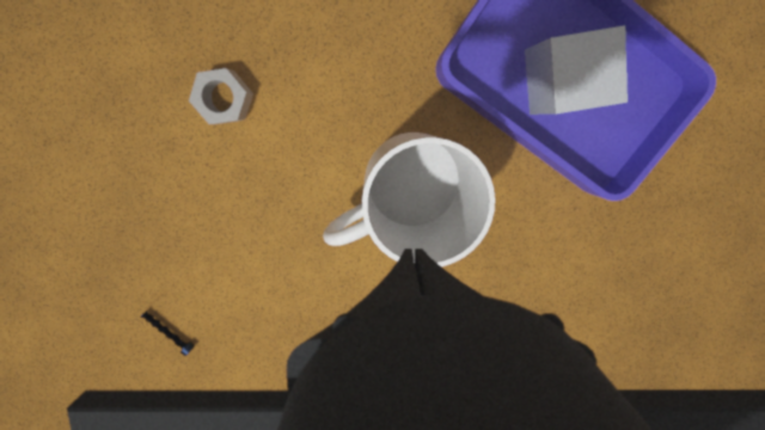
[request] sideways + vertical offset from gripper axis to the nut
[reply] left by 0.149 meters; up by 0.074 meters
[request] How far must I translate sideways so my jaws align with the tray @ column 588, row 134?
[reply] right by 0.161 meters
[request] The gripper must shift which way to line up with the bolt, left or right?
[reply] left
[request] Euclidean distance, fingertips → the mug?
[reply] 0.210 meters
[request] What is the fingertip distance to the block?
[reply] 0.221 meters
